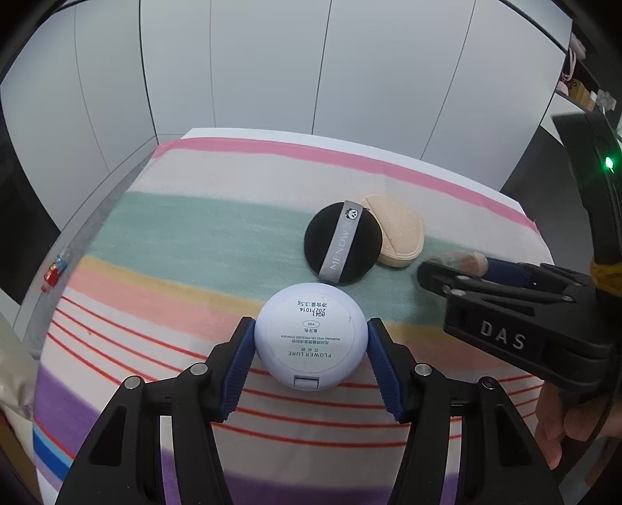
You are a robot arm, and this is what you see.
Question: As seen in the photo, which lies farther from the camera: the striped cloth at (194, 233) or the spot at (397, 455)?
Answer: striped cloth at (194, 233)

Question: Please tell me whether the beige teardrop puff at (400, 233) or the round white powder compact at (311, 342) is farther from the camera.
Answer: beige teardrop puff

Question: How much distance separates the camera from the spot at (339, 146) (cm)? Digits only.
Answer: 26.5

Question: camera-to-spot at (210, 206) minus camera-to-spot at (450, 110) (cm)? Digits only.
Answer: -45.0

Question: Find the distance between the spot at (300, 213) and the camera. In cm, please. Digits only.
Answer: 19.2

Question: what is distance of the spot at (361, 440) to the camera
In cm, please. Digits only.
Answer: 10.3

